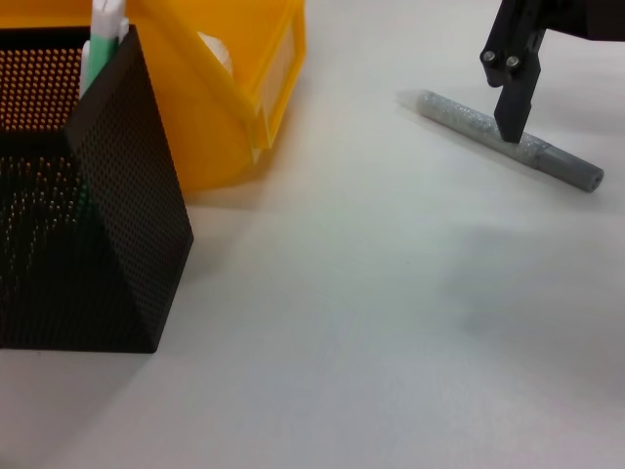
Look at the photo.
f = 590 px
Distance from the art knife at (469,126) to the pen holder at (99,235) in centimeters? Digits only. 22.3
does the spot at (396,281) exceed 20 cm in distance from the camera Yes.
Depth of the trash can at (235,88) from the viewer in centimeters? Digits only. 26.6
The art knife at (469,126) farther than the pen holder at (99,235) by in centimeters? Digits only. 13.8
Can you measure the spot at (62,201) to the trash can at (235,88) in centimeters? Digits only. 10.2
